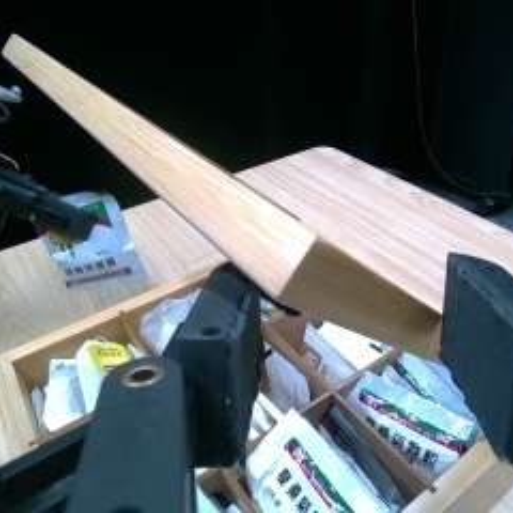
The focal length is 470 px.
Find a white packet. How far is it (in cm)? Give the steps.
Location: (99, 261)
Edge pixels: (54, 258), (125, 228)
Size in pixels = sqrt((125 - 54)^2 + (258 - 228)^2) = 77 px
Real size: about 6.2 cm
Depth = focal length * real size / size in pixels = 470 * 6.2 / 77 = 37.8 cm
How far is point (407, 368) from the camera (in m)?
0.27
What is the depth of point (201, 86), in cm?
116.0
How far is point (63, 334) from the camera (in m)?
0.29
